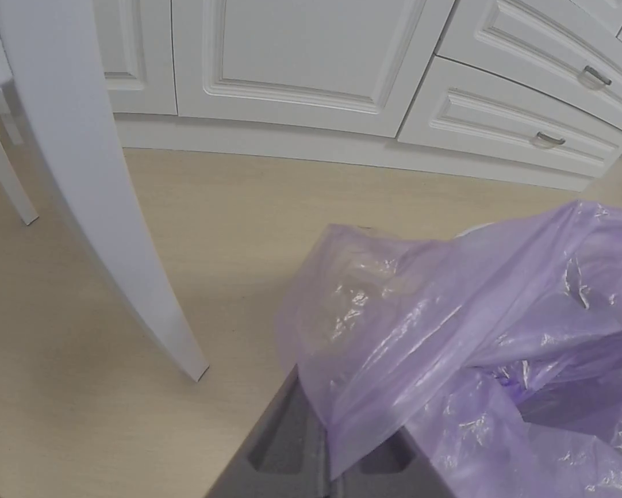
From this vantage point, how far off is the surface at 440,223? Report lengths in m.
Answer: around 0.55 meters
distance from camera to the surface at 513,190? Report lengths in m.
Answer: around 0.67 meters
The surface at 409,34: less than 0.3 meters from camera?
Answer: no
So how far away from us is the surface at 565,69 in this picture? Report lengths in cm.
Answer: around 39 centimeters
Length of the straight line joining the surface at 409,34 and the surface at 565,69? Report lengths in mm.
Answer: around 355 millimeters
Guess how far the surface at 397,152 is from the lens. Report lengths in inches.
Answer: around 23 inches
